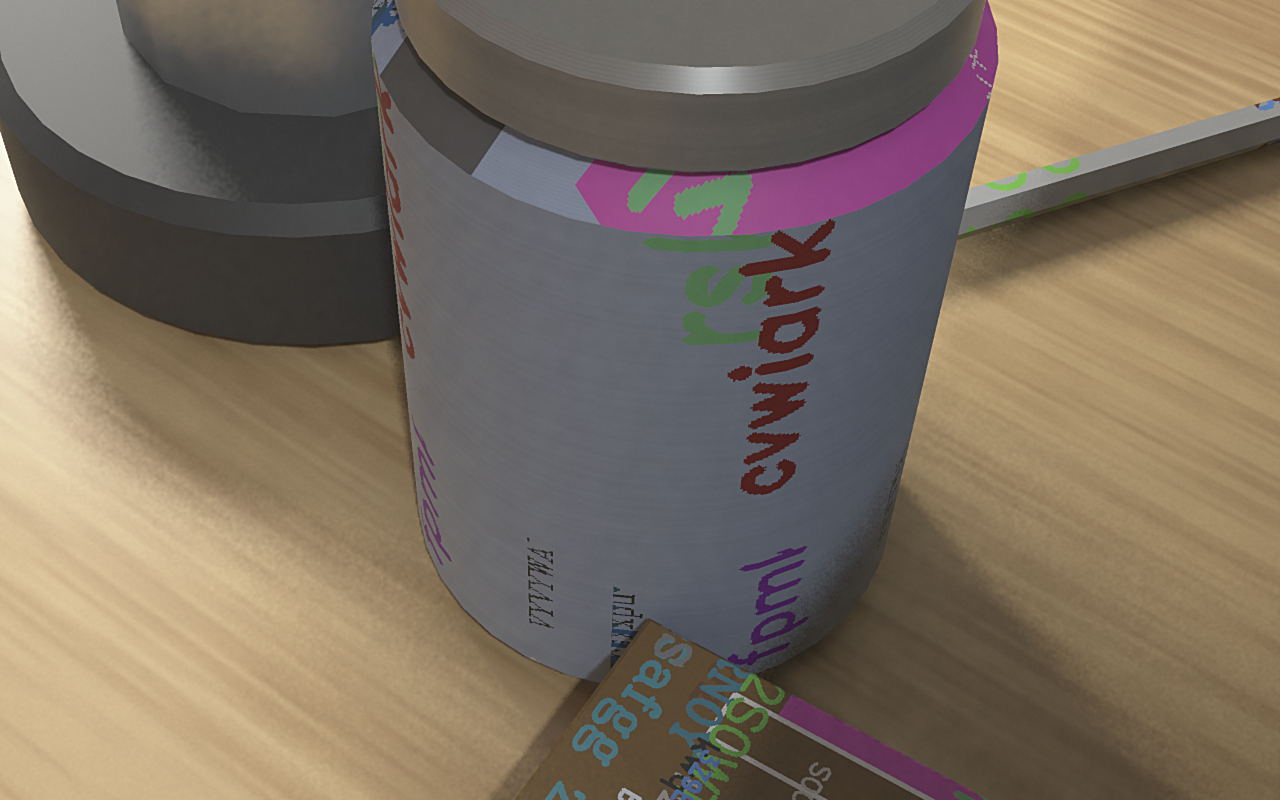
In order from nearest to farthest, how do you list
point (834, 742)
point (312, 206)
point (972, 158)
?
point (972, 158) → point (834, 742) → point (312, 206)

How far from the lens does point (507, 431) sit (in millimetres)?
240

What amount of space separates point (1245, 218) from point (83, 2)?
0.759 ft

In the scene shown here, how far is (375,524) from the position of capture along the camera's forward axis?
0.994 feet

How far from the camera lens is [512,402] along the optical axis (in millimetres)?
234

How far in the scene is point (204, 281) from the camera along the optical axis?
31.4 centimetres

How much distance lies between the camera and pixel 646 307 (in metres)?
0.21

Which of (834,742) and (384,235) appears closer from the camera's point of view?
(834,742)

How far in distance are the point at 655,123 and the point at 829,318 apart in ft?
0.13

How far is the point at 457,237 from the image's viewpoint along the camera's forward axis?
218mm

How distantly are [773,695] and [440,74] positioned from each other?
0.10 meters

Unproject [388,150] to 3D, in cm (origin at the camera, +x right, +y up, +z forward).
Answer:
(-3.2, 3.2, 22.7)

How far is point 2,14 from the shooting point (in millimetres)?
333

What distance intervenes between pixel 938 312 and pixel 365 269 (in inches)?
4.32

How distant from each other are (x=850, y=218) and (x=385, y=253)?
12.4cm

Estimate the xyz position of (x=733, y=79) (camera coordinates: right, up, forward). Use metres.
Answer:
(0.010, 0.034, 0.191)

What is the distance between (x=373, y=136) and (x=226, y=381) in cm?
5.2

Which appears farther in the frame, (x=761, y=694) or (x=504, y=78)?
(x=761, y=694)

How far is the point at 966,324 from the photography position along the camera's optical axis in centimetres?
33.8

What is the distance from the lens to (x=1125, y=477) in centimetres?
31.5

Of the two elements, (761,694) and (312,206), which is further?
(312,206)

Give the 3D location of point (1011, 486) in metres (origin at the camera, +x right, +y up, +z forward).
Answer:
(0.065, -0.015, 0.313)

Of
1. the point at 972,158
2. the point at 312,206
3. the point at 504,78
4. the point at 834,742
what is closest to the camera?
the point at 504,78
